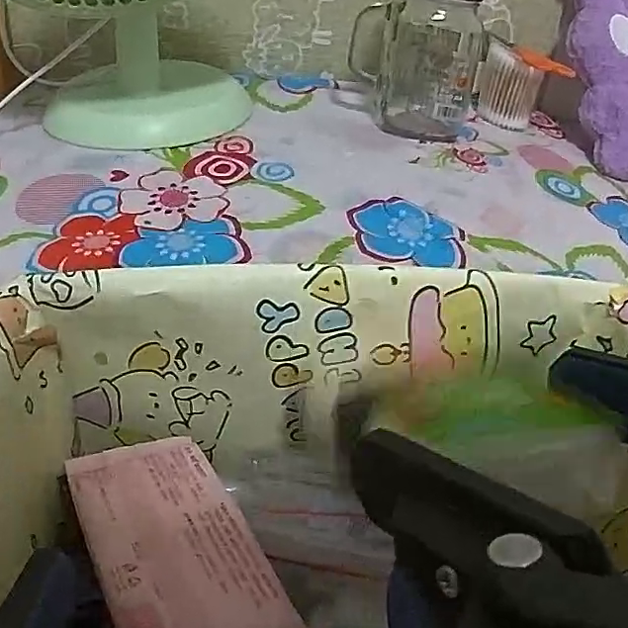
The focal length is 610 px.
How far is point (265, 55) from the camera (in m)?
0.537
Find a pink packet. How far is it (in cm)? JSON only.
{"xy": [201, 593], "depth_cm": 13.5}
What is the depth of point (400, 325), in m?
0.168
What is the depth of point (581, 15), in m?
0.426
